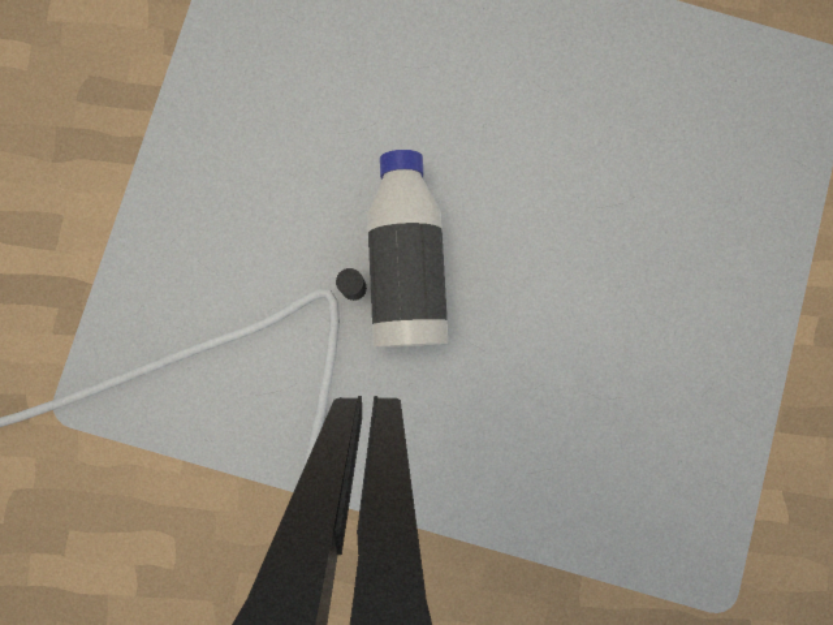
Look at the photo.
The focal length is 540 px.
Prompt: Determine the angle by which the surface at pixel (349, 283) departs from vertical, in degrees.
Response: 90

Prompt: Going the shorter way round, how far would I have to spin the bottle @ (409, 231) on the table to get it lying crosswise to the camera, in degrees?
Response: 87

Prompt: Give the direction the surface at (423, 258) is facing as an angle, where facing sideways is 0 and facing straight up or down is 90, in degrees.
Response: 64

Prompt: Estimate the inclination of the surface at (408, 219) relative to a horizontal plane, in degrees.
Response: 5

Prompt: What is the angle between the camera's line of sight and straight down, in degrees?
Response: 5

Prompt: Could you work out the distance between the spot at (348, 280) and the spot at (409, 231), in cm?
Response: 5.3

